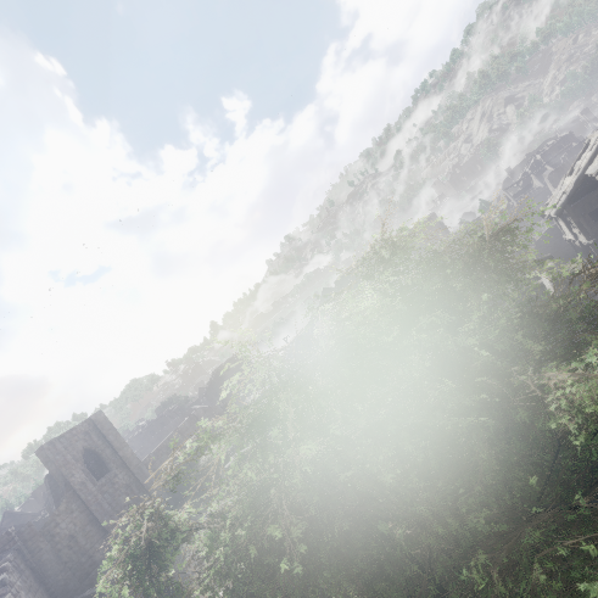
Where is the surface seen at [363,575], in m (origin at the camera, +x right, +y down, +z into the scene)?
(0.60, 2.67, 3.62)

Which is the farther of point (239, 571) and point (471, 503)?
point (239, 571)

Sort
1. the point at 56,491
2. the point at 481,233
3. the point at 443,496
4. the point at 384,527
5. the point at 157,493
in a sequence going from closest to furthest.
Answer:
1. the point at 384,527
2. the point at 443,496
3. the point at 481,233
4. the point at 157,493
5. the point at 56,491

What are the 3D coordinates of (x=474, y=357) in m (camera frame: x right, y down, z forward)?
(1.73, 0.61, 4.04)

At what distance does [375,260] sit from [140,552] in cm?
432

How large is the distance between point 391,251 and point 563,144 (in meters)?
99.3

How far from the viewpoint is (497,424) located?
3.93 meters

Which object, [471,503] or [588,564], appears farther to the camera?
[471,503]

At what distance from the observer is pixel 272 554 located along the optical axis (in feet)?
10.7

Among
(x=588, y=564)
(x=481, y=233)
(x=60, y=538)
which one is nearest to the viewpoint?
(x=588, y=564)

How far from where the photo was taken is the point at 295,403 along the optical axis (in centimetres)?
263

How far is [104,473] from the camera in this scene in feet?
110

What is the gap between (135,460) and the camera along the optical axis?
107 feet

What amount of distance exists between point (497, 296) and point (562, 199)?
32924 mm

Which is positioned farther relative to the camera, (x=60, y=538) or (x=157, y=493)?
(x=157, y=493)

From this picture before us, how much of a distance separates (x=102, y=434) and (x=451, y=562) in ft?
114

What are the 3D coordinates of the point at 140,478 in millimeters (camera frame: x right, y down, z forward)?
(-13913, 15744, 31914)

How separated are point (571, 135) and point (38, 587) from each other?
108m

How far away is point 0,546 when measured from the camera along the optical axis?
874 inches

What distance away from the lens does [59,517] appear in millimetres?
25788

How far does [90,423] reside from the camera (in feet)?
104

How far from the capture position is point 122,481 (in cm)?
3076

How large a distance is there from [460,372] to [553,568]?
7.32 ft
